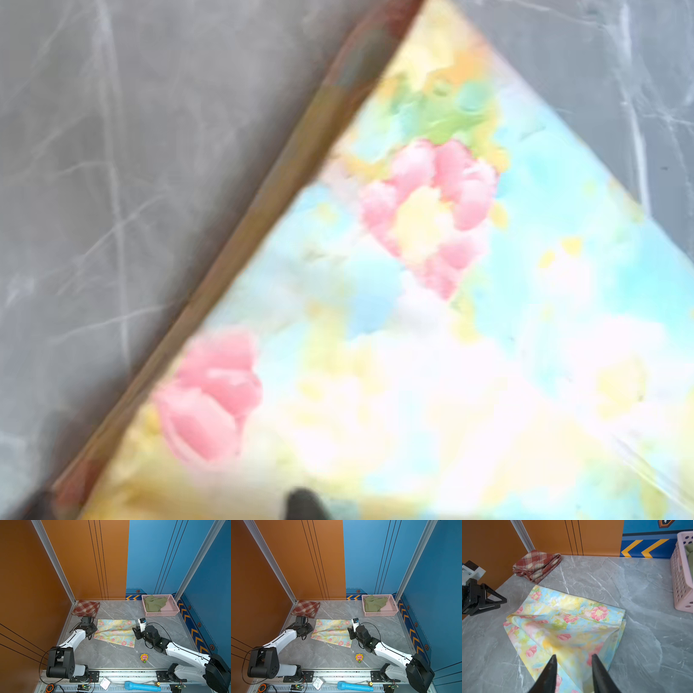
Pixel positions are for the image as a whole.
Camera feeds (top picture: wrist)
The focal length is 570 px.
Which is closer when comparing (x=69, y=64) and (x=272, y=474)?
(x=69, y=64)

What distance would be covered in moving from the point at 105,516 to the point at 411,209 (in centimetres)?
11.3

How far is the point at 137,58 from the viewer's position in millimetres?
145

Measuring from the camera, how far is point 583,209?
0.693ft

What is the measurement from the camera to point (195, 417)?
14.6 centimetres

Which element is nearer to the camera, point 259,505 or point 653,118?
point 259,505

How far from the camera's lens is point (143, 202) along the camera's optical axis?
0.491ft

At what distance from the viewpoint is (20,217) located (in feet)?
0.43

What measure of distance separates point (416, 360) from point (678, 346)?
0.379 feet

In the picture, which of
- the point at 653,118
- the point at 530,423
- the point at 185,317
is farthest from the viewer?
the point at 653,118

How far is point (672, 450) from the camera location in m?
0.25

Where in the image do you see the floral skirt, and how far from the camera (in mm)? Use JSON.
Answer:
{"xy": [527, 403], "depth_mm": 208}

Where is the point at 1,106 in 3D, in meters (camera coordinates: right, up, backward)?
(-0.086, 0.036, -0.125)

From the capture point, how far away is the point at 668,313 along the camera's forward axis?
244 mm

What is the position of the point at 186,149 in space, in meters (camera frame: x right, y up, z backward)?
(-0.045, 0.029, -0.156)

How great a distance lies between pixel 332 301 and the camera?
0.16 meters

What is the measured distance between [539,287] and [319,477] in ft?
0.29

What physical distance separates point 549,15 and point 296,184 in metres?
0.13
